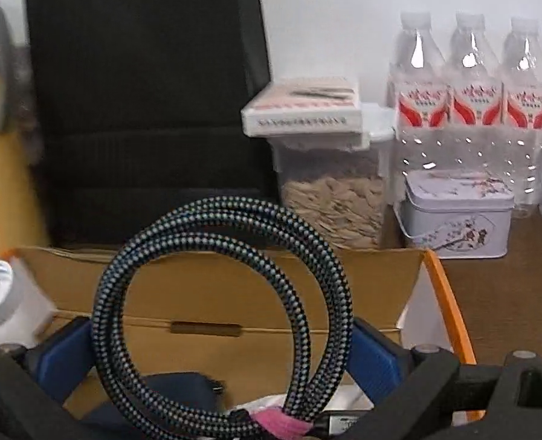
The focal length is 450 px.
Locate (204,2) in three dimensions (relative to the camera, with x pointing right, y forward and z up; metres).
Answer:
(-0.055, 0.366, 0.195)

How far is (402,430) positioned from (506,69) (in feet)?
1.546

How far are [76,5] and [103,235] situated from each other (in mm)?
259

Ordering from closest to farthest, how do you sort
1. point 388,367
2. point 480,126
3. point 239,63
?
point 388,367 → point 239,63 → point 480,126

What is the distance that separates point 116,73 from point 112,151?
83mm

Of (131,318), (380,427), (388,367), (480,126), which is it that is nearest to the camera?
(380,427)

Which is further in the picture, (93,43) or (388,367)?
(93,43)

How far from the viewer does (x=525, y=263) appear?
1.269ft

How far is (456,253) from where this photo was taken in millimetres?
404

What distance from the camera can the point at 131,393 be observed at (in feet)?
0.398

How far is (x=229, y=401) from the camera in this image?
274mm

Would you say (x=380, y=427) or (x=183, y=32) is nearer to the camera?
(x=380, y=427)

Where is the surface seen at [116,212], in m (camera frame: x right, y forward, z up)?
(-0.169, 0.474, 0.008)

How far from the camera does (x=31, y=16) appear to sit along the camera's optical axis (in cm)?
40.7

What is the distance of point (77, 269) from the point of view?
333mm

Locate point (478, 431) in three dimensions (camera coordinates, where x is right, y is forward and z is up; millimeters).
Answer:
(33, 60, -33)

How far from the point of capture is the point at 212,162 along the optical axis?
1.409ft

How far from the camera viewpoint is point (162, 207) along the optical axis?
0.460 meters

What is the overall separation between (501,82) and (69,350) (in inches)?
18.62

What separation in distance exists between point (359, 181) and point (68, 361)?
33.2cm

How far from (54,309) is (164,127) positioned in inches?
8.00

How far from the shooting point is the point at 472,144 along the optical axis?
443 millimetres

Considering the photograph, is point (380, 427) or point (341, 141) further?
point (341, 141)
